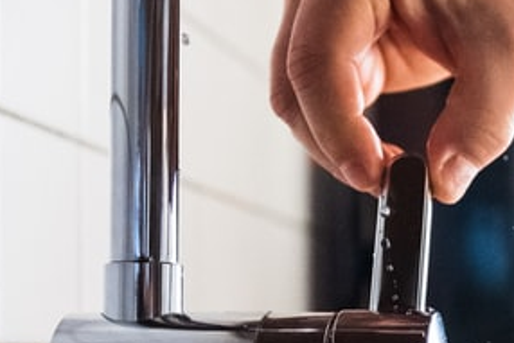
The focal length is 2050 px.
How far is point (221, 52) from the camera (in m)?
1.070
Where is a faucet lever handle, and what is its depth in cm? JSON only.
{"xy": [403, 237], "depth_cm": 71.4}
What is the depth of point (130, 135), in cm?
69.5
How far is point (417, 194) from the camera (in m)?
0.721
